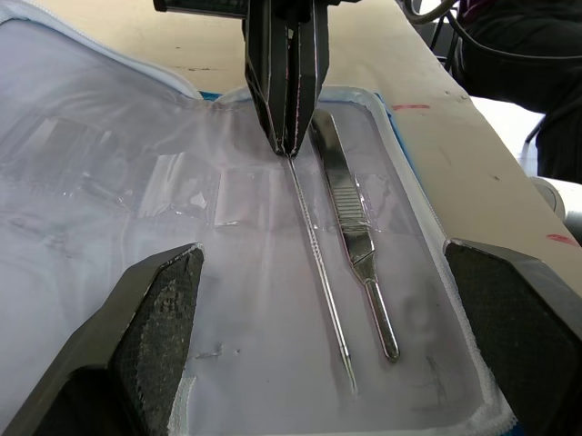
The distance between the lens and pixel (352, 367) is 82 millimetres.
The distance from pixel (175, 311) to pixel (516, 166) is 151 millimetres.
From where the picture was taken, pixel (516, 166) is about 153 millimetres away.
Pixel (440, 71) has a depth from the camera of 221 millimetres.
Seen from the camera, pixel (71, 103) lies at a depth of 146 millimetres.
